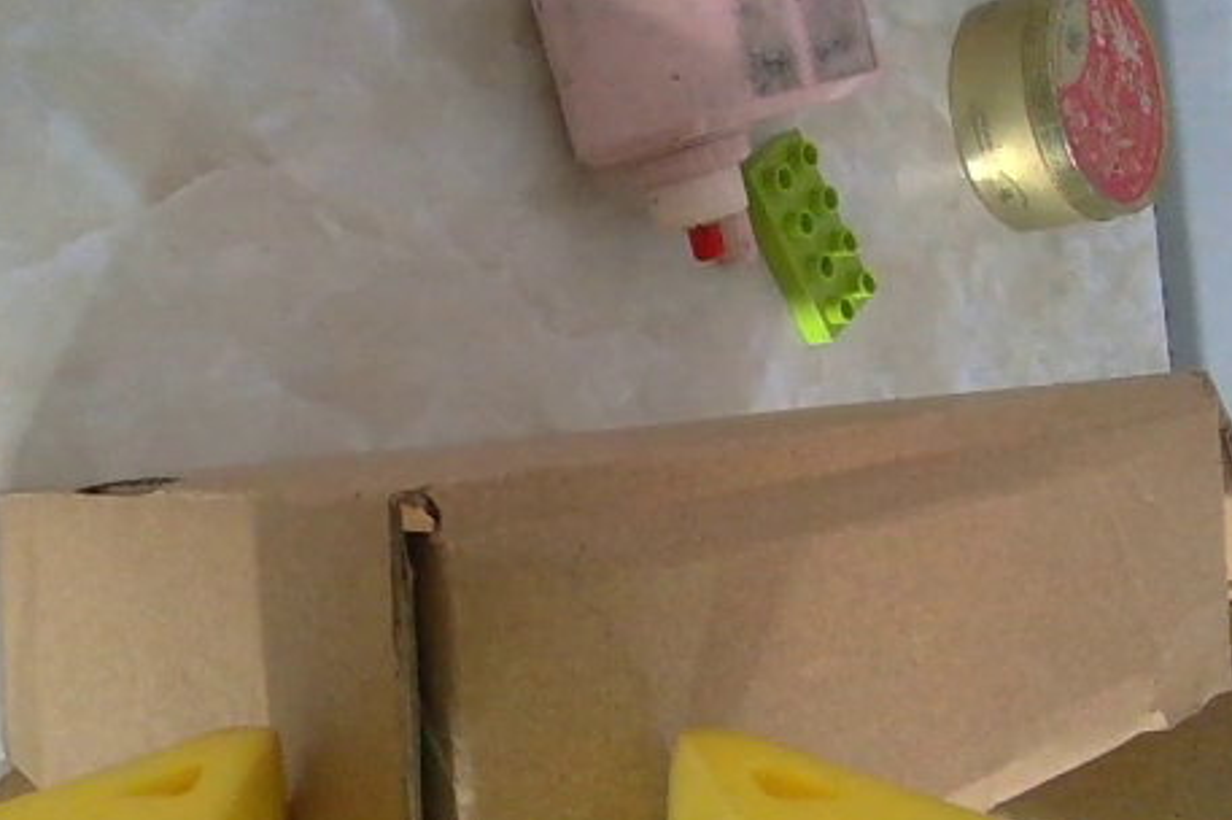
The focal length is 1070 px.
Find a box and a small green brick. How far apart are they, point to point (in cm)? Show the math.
Box: pixel (979, 600), depth ≈ 12.4 cm
Small green brick: pixel (804, 244), depth ≈ 33.9 cm
Difference in the image plane ≈ 8.7 cm
Depth difference = 33.9 − 12.4 = 21.5 cm
Total distance = √(difference in the image plane² + depth difference²) = √(8.7² + 21.5²) = 23.2 cm
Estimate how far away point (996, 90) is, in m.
0.399
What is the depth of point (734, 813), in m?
0.074
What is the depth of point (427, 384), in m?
0.264
